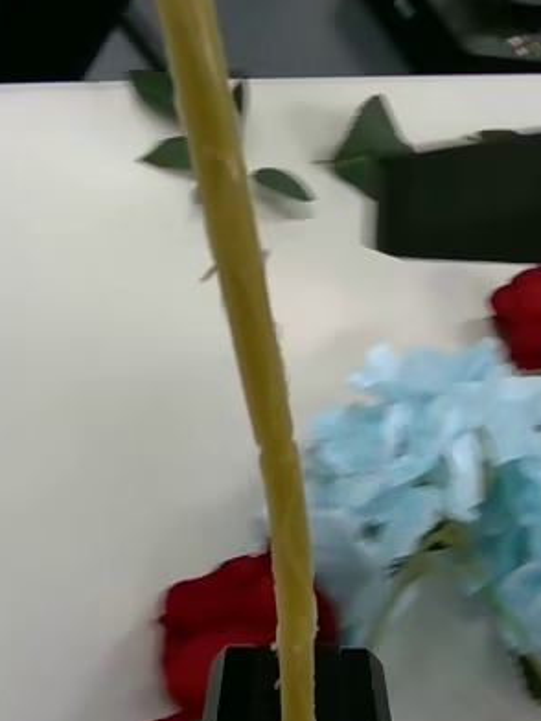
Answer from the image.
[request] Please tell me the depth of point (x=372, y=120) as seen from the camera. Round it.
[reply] 22 in
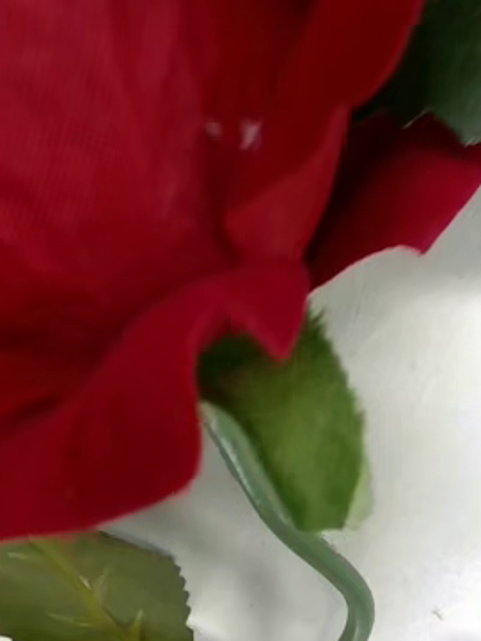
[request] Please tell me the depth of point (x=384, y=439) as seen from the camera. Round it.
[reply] 5 in
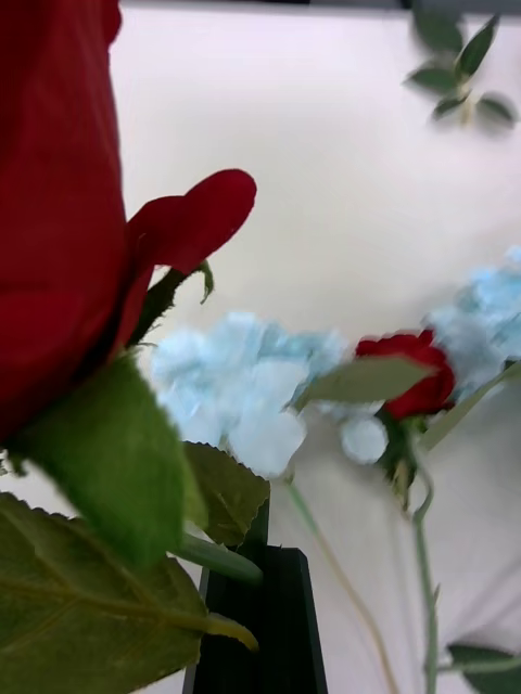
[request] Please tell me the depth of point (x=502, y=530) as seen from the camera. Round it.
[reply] 14 in
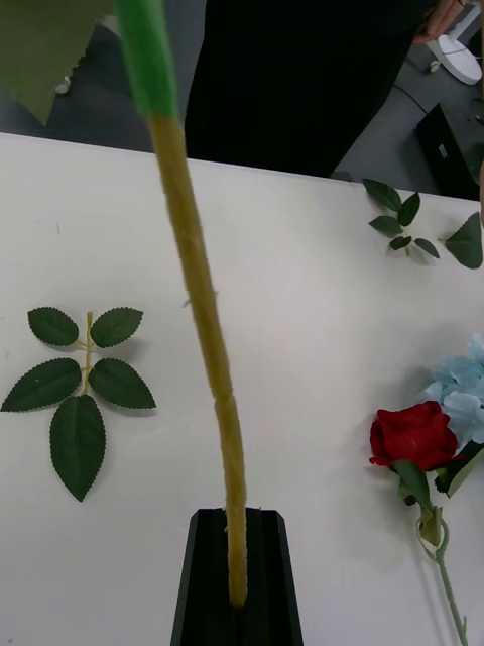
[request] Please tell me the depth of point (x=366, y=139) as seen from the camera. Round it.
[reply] 84 in
